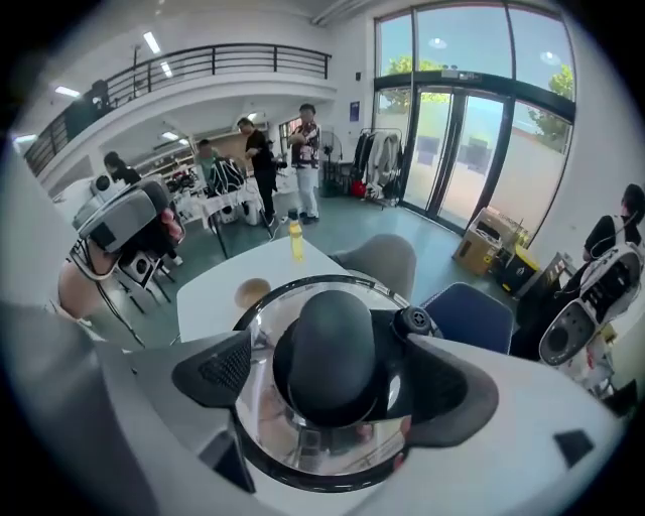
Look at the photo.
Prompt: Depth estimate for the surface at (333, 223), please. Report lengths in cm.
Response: 339.0

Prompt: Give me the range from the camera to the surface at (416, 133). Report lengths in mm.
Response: 2873

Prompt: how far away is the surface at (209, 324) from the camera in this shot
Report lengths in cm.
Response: 51.6

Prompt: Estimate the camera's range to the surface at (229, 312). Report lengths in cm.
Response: 55.8

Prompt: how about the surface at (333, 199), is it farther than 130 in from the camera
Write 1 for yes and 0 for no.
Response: 1

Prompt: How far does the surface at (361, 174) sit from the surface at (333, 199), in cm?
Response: 126.0

